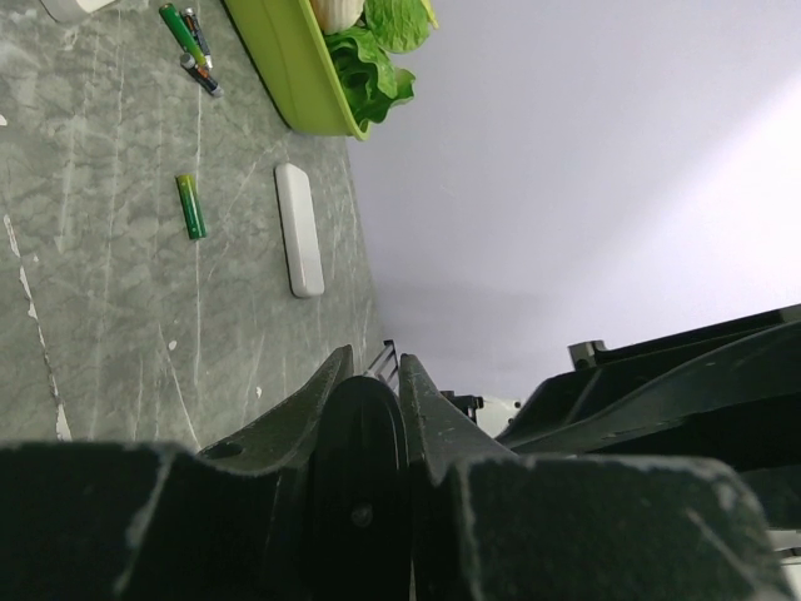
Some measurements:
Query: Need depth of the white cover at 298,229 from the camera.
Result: The image puts the white cover at 298,229 at a depth of 0.48 metres.
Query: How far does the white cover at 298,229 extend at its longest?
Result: Based on the photo, the length of the white cover at 298,229 is estimated at 0.13 metres.
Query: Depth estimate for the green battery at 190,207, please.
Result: Seen from the camera, the green battery at 190,207 lies at a depth of 0.33 metres.
